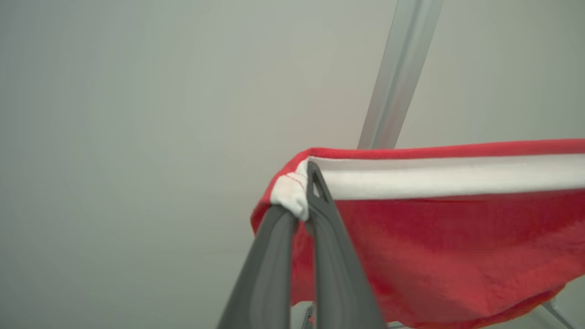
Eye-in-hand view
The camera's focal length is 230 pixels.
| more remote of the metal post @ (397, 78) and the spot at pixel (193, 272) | spot at pixel (193, 272) |
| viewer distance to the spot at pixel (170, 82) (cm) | 25.5 |
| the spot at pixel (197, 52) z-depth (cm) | 24.6 |
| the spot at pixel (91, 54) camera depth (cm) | 22.5 |
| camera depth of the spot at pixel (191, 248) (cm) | 36.5 |
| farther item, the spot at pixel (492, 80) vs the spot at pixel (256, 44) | spot at pixel (492, 80) |
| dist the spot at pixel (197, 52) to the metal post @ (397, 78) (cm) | 26.4 |
